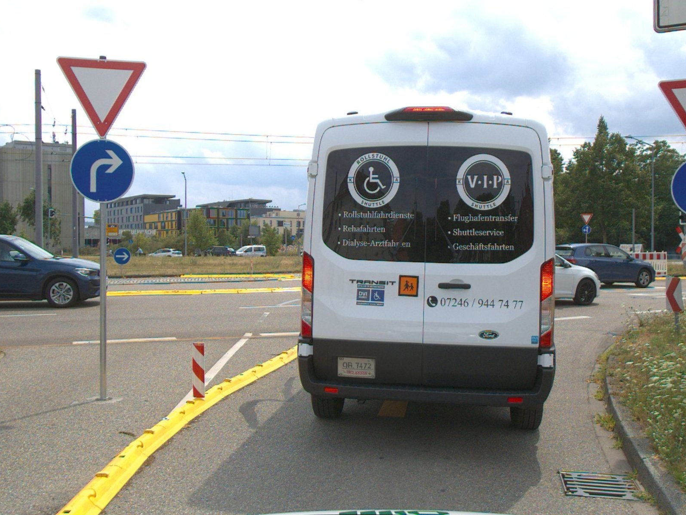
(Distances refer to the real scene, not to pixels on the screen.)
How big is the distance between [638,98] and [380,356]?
160 inches

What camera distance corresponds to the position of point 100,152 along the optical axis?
6.78m

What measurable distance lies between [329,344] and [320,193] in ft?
3.57

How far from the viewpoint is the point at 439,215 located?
5081mm

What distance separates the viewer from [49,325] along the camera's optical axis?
12727 millimetres

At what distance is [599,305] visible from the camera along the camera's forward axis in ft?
54.3

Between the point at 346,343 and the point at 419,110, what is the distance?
1.84 metres

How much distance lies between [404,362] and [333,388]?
57 cm

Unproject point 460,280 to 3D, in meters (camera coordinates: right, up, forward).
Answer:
(0.85, -0.16, 5.02)

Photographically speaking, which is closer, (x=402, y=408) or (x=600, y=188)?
(x=402, y=408)

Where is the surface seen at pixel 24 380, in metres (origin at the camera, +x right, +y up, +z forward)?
(-3.51, -1.29, 7.72)

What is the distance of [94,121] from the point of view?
6769mm

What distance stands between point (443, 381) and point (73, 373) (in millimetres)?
5016

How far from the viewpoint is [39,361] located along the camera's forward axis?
9129mm

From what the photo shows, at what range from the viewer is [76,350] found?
1006 cm

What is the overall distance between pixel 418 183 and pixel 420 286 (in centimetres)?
73

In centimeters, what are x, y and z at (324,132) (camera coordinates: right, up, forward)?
(-14, 92, 534)

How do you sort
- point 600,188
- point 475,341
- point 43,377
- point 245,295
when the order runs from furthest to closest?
point 600,188 → point 245,295 → point 43,377 → point 475,341

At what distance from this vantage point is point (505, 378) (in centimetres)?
497

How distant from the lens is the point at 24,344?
10564mm

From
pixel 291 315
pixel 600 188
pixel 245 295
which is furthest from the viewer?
pixel 600 188

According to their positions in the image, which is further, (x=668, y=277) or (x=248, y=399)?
(x=668, y=277)

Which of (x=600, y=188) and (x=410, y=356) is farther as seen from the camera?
(x=600, y=188)
